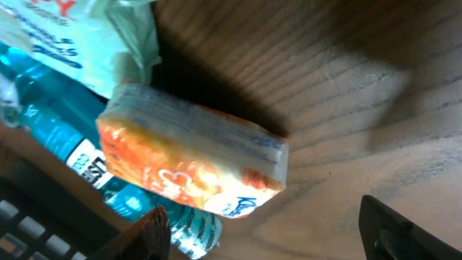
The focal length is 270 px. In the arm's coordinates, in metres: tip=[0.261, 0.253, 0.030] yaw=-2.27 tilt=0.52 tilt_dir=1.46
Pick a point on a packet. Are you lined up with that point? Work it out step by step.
Packet: at (184, 149)
Spot straight below the gripper: (273, 192)
Gap right in the image ≈ -0.030 m
Gap up in the image ≈ 0.019 m
Image right, in the arm's axes = (cos(yaw), sin(yaw)) = (cos(-2.27), sin(-2.27)) = (-0.644, -0.765)
Image up, in the arm's axes = (-sin(yaw), cos(yaw)) = (0.765, -0.644)
Move = gap right × image right + gap up × image up = -0.030 × (-0.644, -0.765) + 0.019 × (0.765, -0.644) = (0.034, 0.011) m
New position = tip + move = (0.261, 0.253) + (0.034, 0.011) = (0.295, 0.264) m
Distance to move = √(0.034² + 0.011²) = 0.036 m
Lined up (within 0.02 m)? 0.036 ≥ 0.02, so no
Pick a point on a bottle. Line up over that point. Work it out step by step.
Bottle: at (46, 115)
Spot straight below the gripper: (273, 192)
Gap right in the image ≈ -0.120 m
Gap up in the image ≈ 0.005 m
Image right, in the arm's axes = (cos(yaw), sin(yaw)) = (cos(-2.27), sin(-2.27)) = (-0.644, -0.765)
Image up, in the arm's axes = (-sin(yaw), cos(yaw)) = (0.765, -0.644)
Move = gap right × image right + gap up × image up = -0.120 × (-0.644, -0.765) + 0.005 × (0.765, -0.644) = (0.081, 0.089) m
New position = tip + move = (0.261, 0.253) + (0.081, 0.089) = (0.342, 0.342) m
Distance to move = √(0.081² + 0.089²) = 0.120 m
Lined up to begin with (within 0.02 m)? 0.120 ≥ 0.02, so no
